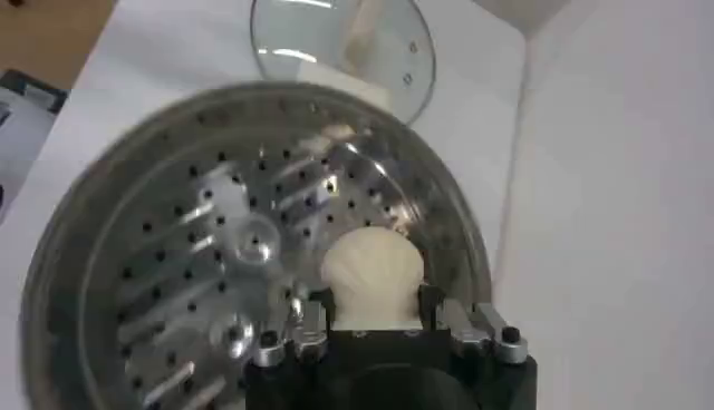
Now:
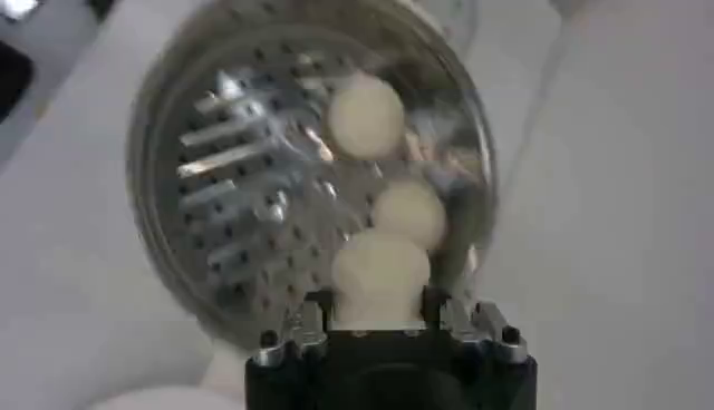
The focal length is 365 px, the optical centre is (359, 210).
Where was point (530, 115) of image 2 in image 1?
[514, 142]
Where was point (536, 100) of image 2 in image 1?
[516, 125]
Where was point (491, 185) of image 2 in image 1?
[482, 267]
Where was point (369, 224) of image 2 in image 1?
hidden
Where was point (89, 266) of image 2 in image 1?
out of view
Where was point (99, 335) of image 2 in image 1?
out of view
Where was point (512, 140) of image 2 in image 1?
[501, 173]
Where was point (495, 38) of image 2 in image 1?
[460, 72]
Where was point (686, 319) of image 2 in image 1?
out of view
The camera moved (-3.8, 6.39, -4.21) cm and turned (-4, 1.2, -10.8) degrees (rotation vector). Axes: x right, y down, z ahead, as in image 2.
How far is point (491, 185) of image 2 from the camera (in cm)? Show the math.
Match in image 1: (482, 267)
Lens distortion: small
Corrected for the turn = (482, 267) rotated by (4, -1.2, 10.8) degrees = (462, 262)
Shift in y = 262 − 185 = 77 px
Pixels from centre = 262 − 210 = 52 px
Depth = (focal length × move down − pixels from centre × move ahead) / shift = (365 × 6.39 − 52 × (-4.21)) / 77 = (2332.35 − (-218.92)) / 77 = 2551.27 / 77 = 33.1 cm
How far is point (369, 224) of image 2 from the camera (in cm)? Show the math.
Match in image 1: hidden, so can't triangulate
Estimated depth ≈ 36.1 cm
